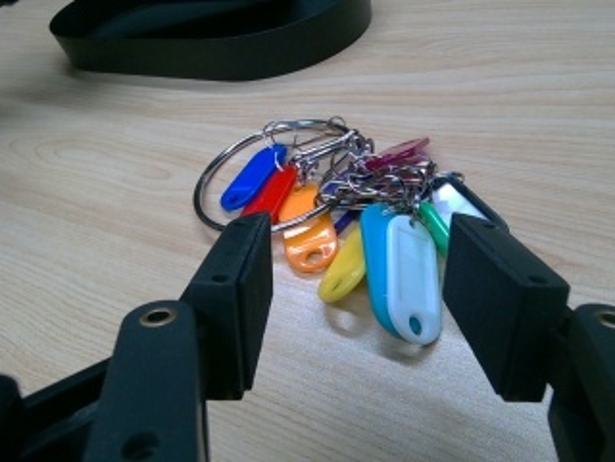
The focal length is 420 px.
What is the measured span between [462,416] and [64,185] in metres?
0.239

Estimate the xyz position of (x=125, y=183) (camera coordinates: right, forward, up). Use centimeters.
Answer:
(-10.0, 23.5, 2.6)

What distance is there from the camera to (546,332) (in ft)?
0.231

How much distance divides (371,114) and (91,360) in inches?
6.92

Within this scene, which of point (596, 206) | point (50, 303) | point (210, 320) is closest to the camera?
point (210, 320)

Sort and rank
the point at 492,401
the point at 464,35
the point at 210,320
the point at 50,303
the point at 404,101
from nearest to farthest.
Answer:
1. the point at 210,320
2. the point at 492,401
3. the point at 50,303
4. the point at 404,101
5. the point at 464,35

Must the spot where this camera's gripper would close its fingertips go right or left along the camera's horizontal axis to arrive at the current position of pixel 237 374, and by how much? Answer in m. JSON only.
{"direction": "left", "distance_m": 0.026}

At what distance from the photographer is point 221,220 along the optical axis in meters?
0.196

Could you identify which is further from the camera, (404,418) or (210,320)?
(404,418)

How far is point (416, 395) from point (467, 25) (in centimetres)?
24.9

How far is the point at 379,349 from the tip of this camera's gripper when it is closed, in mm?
42

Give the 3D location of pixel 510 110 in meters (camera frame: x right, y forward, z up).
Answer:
(0.102, 0.205, 0.060)

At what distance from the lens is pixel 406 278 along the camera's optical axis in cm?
13.6

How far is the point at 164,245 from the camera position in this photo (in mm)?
194

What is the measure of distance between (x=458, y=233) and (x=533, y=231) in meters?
0.080

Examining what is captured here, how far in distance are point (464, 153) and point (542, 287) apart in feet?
0.448

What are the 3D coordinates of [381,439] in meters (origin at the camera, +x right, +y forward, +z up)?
(0.021, 0.119, -0.060)

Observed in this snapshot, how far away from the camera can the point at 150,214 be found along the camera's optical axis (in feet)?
0.691

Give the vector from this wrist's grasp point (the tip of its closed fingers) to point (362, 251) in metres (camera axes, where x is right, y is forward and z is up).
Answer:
(0.006, 0.035, -0.001)

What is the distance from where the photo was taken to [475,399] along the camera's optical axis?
120 mm

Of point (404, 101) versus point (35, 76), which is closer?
point (404, 101)

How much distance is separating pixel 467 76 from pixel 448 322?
15.9 centimetres

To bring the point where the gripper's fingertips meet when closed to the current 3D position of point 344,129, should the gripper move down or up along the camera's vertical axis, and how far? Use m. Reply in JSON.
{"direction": "up", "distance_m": 0.058}

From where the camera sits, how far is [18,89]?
368mm

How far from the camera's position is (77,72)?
36.5 cm

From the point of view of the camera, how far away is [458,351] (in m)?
0.131
